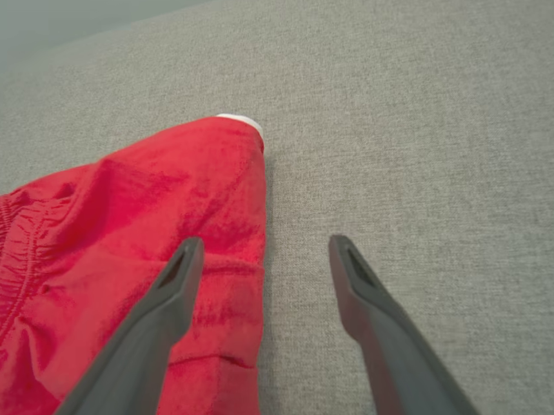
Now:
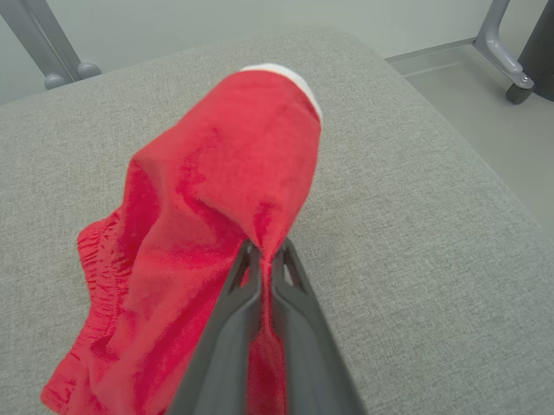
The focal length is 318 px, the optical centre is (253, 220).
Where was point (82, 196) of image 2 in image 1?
[458, 82]
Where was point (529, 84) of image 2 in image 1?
out of view
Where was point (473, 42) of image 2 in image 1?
out of view
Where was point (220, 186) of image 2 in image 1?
moved
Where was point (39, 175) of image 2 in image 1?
[383, 51]
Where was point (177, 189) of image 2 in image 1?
moved
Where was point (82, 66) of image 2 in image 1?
out of view
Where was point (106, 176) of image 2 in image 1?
[488, 62]
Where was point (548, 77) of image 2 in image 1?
out of view
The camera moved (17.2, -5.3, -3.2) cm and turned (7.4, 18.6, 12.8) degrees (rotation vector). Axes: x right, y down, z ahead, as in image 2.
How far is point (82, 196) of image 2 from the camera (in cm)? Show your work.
Match in image 1: (458, 82)
Lens distortion: small
Corrected for the turn = (458, 82) rotated by (-7.4, -18.6, -12.8) degrees = (304, 117)
Disparity in x = 304 - 82 = 222 px
Pixels from centre = 304 - 253 = 51 px
Depth = (focal length · move right - pixels from centre · move ahead) / disparity = (318 · 17.2 - 51 · (-3.2)) / 222 = (5469.6 - (-163.2)) / 222 = 5632.8 / 222 = 25.4 cm
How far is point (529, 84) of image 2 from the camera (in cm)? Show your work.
Match in image 1: out of view, so can't triangulate
Estimated depth ≈ 74.3 cm
